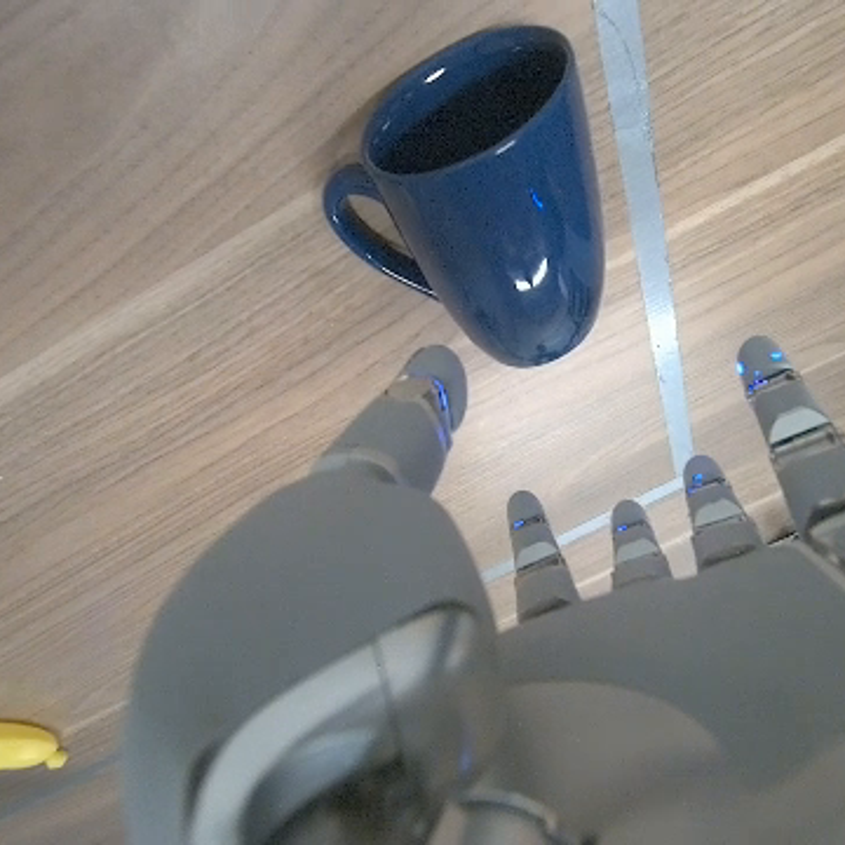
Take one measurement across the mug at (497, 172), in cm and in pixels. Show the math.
Real size: about 10.4 cm
Edges: (386, 89), (601, 251)
Size in pixels = sqrt((601 - 386)^2 + (251 - 89)^2) = 269 px
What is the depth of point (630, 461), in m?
0.448
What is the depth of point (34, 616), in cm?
38.6
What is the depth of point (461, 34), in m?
0.214
